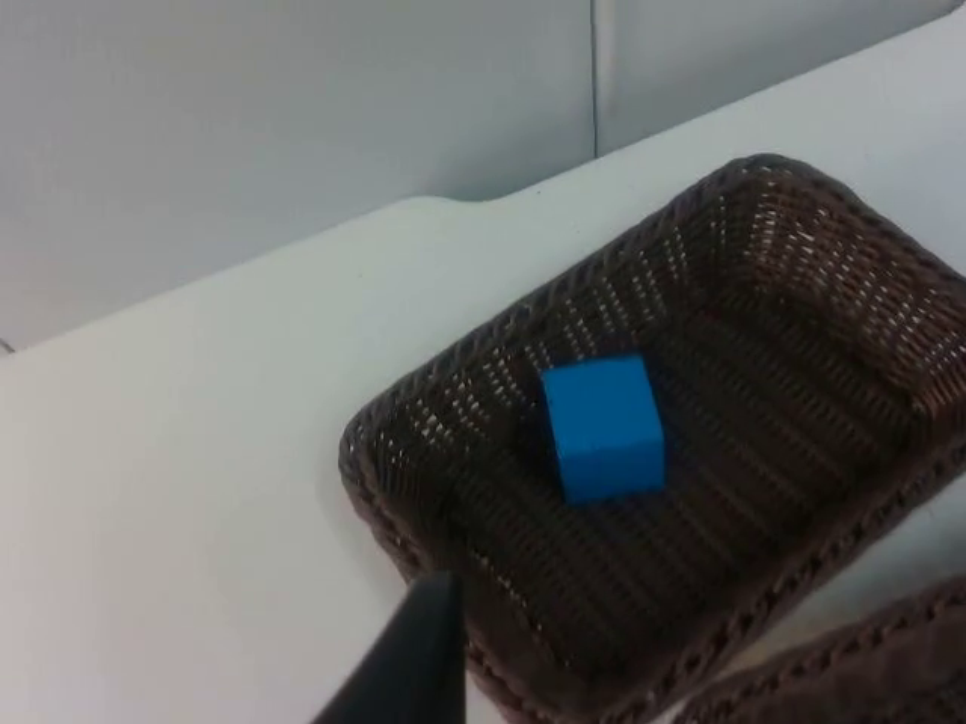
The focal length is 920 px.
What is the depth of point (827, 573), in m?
0.382
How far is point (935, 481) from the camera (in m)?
0.394
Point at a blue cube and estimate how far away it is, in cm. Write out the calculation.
Location: (609, 436)
Edges: (593, 361), (619, 495)
Size in the image = √((619 - 593)² + (495 - 361)²) = 136 px
Actual size ≈ 6.7 cm
Depth = focal length × actual size / size in the image = 920 × 6.7 / 136 = 45.3 cm
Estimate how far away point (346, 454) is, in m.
0.433
